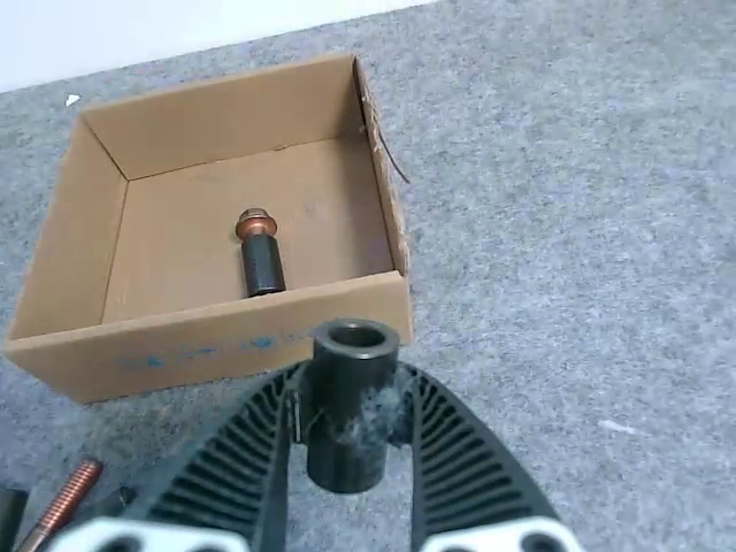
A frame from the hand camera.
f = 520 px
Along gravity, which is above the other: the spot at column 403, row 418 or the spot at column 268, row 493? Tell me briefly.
The one that's higher is the spot at column 268, row 493.
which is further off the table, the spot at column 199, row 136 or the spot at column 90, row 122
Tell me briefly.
The one that's higher is the spot at column 90, row 122.
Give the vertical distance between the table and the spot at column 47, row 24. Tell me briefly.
Relative to the table, the height of the spot at column 47, row 24 is 1.6 inches.
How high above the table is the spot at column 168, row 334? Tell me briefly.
Relative to the table, the height of the spot at column 168, row 334 is 1.8 inches.
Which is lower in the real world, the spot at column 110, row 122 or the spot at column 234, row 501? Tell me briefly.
The one that's lower is the spot at column 110, row 122.
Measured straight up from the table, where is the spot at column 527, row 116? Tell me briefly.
The spot at column 527, row 116 is 0.0 inches above the table.
